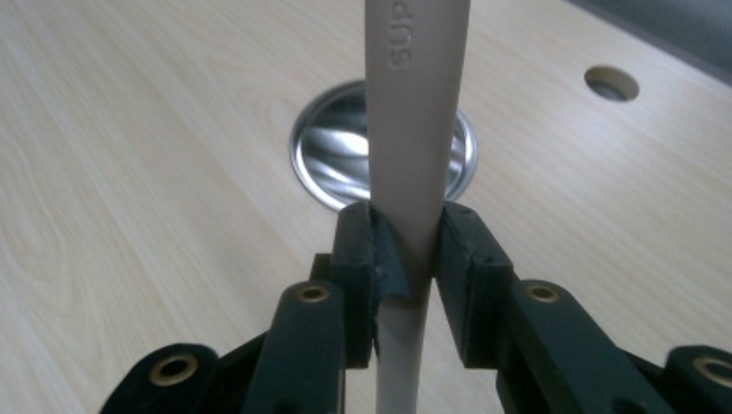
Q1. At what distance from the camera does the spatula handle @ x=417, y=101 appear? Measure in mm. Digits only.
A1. 75

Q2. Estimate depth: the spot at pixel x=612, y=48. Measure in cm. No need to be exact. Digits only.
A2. 37

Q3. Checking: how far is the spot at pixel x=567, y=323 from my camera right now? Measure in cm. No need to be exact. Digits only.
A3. 6

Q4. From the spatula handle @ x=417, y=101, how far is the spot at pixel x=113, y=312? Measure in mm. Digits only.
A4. 243

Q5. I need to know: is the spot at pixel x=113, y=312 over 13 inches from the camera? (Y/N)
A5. N

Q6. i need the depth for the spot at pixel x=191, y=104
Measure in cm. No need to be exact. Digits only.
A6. 32

